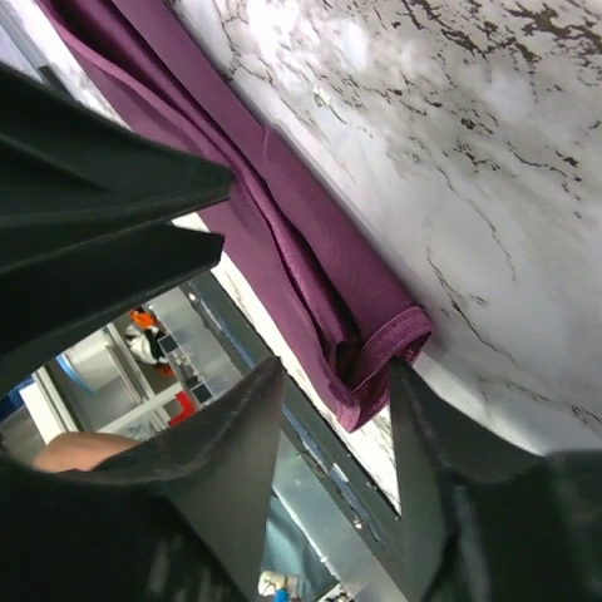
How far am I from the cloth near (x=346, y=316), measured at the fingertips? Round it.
2 cm

